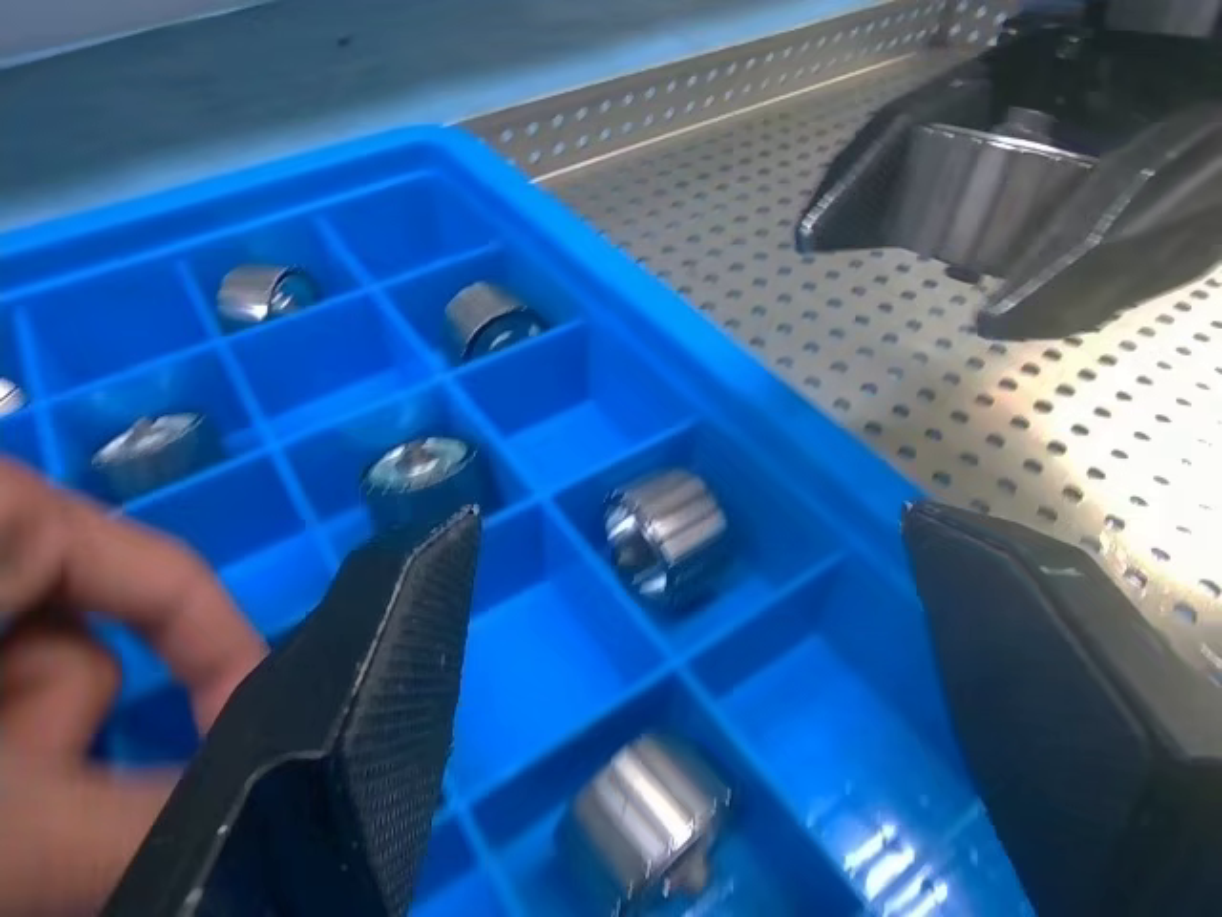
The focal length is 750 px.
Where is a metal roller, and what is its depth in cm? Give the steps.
Position in the image: (663, 520)
Edges: (639, 481), (697, 597)
Apparent size = √((697 − 639)² + (597 − 481)²) = 130 px
True size ≈ 3.4 cm
Depth = focal length × true size / apparent size = 750 × 3.4 / 130 = 19.6 cm
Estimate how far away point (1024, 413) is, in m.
0.270
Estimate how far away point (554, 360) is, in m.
0.240
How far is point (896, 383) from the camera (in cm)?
28.1
